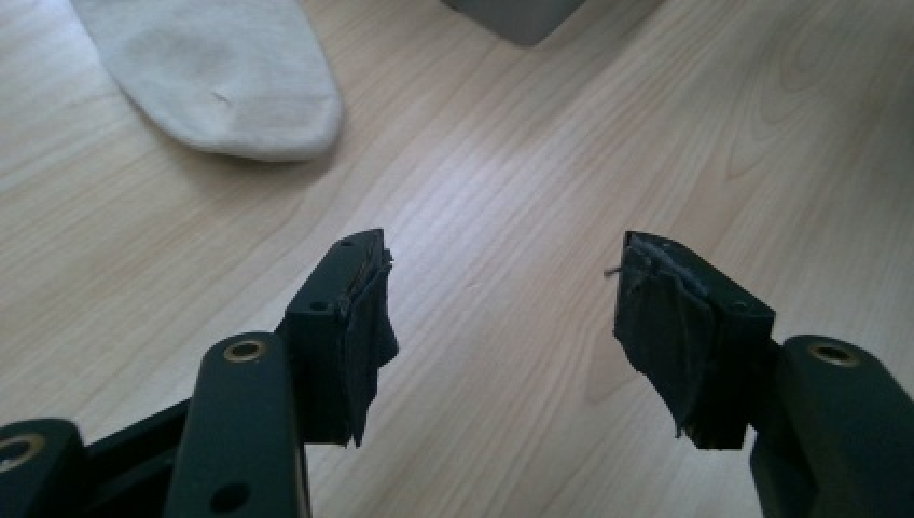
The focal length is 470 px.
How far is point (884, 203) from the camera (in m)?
0.22
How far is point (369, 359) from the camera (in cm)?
8.9
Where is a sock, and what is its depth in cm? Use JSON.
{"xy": [216, 63], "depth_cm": 19.7}
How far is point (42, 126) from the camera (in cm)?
17.9
